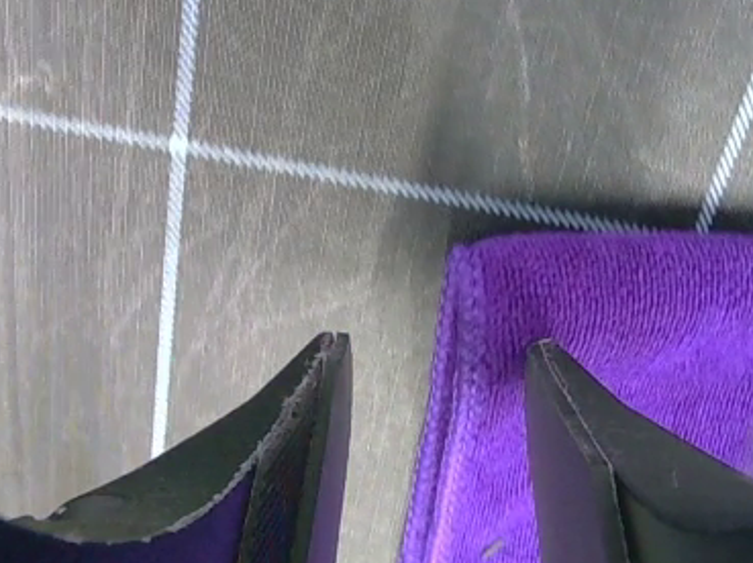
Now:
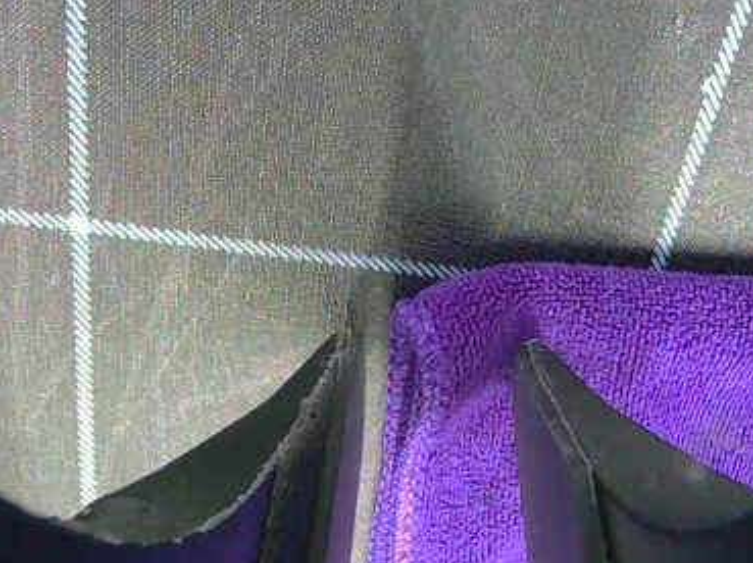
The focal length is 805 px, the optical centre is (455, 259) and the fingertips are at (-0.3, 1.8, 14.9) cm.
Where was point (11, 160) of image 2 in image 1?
[123, 81]
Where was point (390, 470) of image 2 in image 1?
[438, 401]
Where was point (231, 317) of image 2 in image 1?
[309, 241]
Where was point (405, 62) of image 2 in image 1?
[487, 5]
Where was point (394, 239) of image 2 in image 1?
[467, 174]
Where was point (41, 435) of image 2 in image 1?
[124, 347]
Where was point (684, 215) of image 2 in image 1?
[735, 166]
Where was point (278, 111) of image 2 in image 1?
[370, 46]
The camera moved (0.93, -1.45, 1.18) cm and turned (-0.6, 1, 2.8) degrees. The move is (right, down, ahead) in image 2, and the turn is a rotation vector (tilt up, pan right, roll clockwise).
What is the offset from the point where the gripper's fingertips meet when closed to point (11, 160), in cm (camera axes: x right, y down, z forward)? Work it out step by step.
Match in image 1: (123, 81)
Lens distortion: small
With the camera's turn undone = (123, 81) rotated by (0.6, -1, -2.8) degrees = (97, 88)
Parallax in x = 97 - 11 = 86 px
Pixels from centre = 97 - 455 = -358 px
Depth = (focal length * move right - pixels from centre * move ahead) / parallax = (805 * 0.93 - (-358) * 1.18) / 86 = (748.65 - (-422.44)) / 86 = 1171.09 / 86 = 13.6 cm
Right of the camera = (x - centre x) * depth / focal length = (11 - 455) * 13.6 / 805 = -7.5 cm
Down from the camera = (y - centre y) * depth / focal length = (160 - 259) * 13.6 / 805 = -1.7 cm
Offset = (right, down, depth) - fingertips = (-7.5, -1.7, 13.6) - (-0.3, 1.8, 14.9) = (-7.2, -3.5, -1.3) cm
Between the fingers? no
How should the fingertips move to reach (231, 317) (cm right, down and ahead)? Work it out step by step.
Match in image 1: (309, 241)
Lens distortion: small
With the camera's turn undone = (309, 241) rotated by (0.6, -1, -2.8) degrees = (293, 240)
Parallax in y = 240 - 317 = -77 px
Pixels from centre = 240 - 259 = -19 px
Depth = (focal length * move down - pixels from centre * move ahead) / parallax = (805 * (-1.45) - (-19) * 1.18) / (-77) = (-1167.25 - (-22.42)) / (-77) = -1144.83 / (-77) = 14.9 cm
Right of the camera = (x - centre x) * depth / focal length = (231 - 455) * 14.9 / 805 = -4.1 cm
Down from the camera = (y - centre y) * depth / focal length = (317 - 259) * 14.9 / 805 = 1.1 cm
Offset = (right, down, depth) - fingertips = (-4.1, 1.1, 14.9) - (-0.3, 1.8, 14.9) = (-3.8, -0.7, 0.0) cm
Between the fingers? maybe
